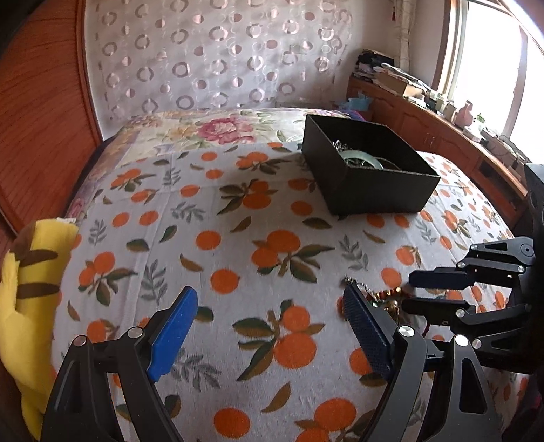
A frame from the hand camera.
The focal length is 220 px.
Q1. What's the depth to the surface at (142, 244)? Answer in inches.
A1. About 6.5 inches.

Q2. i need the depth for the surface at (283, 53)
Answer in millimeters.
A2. About 1491 millimeters.

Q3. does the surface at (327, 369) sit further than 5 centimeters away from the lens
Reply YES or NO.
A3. YES.

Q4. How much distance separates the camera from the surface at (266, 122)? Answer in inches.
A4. About 40.4 inches.

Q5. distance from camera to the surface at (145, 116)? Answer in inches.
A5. About 39.6 inches.

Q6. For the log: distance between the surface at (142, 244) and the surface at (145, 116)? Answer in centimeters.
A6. About 123.5 centimeters.

